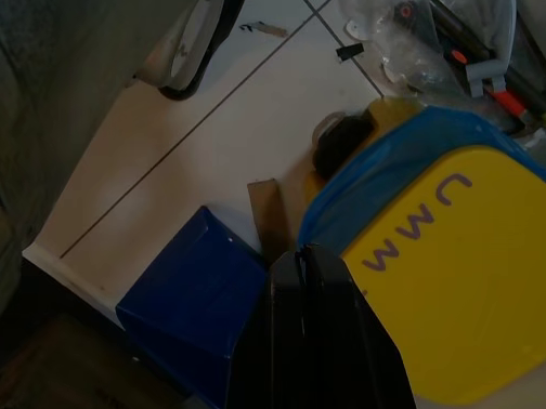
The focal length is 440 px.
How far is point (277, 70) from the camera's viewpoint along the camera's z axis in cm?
61.9

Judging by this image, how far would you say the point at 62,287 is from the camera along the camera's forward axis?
786 millimetres

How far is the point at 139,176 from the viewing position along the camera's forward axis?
695mm

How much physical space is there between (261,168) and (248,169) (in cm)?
2.1

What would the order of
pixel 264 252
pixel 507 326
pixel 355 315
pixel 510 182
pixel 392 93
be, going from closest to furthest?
pixel 355 315, pixel 510 182, pixel 507 326, pixel 392 93, pixel 264 252

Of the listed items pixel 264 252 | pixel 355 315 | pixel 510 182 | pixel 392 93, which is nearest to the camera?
pixel 355 315

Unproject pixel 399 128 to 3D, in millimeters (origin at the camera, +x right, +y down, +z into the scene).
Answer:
(128, -79, 448)

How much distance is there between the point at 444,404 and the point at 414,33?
0.453 m

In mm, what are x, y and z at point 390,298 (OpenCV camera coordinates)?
(114, 91, 436)

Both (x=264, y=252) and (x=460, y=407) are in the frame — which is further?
(x=264, y=252)

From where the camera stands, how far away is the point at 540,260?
0.415m

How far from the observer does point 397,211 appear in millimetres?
397

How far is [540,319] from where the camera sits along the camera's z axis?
1.470 feet

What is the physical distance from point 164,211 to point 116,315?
0.807 ft

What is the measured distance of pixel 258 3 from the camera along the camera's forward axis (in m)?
0.574

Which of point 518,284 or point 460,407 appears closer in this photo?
point 518,284

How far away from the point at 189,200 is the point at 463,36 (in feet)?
1.519

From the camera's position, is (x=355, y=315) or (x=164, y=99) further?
(x=164, y=99)

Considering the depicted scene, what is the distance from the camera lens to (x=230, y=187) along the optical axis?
70.7 cm

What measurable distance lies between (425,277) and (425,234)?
0.157 ft

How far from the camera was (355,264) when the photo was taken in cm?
41.9

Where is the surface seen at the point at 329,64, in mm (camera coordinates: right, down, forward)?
(80, -199, 615)

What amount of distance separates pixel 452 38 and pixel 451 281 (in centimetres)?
32.4
